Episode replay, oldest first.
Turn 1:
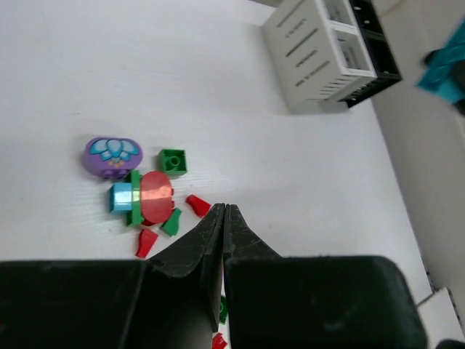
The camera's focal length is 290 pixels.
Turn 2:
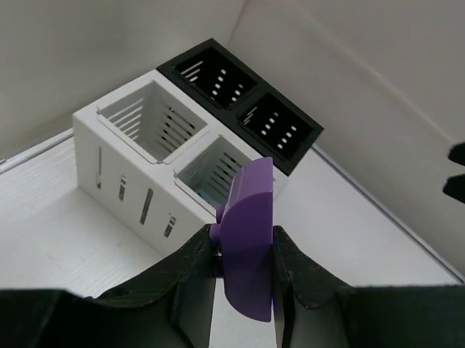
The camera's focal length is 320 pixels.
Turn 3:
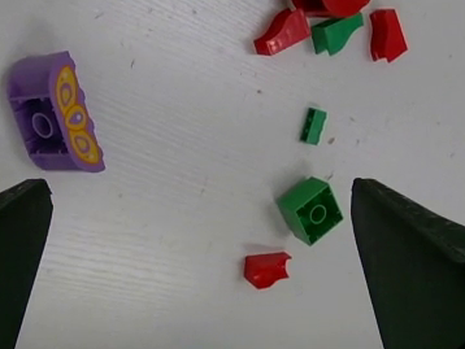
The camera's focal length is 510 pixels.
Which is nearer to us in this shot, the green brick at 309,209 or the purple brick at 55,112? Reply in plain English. Looking at the green brick at 309,209 and the purple brick at 55,112, the camera sits closer to the purple brick.
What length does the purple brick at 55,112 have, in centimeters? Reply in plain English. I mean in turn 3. Based on the photo, the length of the purple brick at 55,112 is estimated at 5.9 cm.
